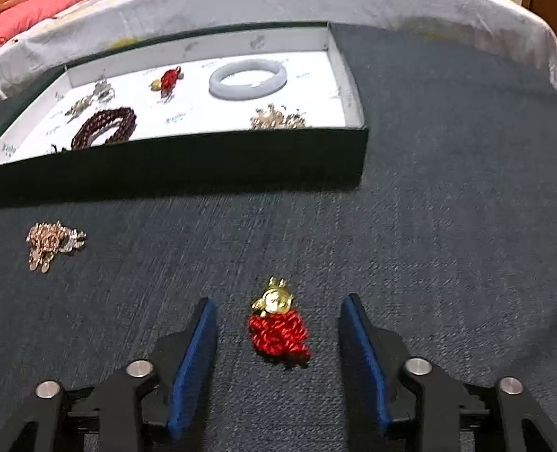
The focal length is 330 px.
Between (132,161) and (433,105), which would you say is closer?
(132,161)

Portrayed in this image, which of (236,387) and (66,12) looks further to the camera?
(66,12)

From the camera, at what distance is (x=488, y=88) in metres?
0.258

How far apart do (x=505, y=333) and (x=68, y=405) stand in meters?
0.160

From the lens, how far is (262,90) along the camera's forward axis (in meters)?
0.242

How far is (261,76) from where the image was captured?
0.888 feet

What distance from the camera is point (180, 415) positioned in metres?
0.062

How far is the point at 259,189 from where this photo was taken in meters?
0.179

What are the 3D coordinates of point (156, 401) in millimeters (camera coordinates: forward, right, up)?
(64, -29, -41)

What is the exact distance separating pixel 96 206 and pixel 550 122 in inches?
15.25

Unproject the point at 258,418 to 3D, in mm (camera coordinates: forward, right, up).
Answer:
(104, -7, -70)

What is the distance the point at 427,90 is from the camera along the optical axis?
248 mm

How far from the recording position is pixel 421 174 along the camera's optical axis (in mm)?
179

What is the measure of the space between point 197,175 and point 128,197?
0.048 metres

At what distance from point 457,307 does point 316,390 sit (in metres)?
0.070

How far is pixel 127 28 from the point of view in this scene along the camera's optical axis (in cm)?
49.7

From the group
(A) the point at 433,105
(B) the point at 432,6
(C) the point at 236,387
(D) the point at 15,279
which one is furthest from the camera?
(B) the point at 432,6
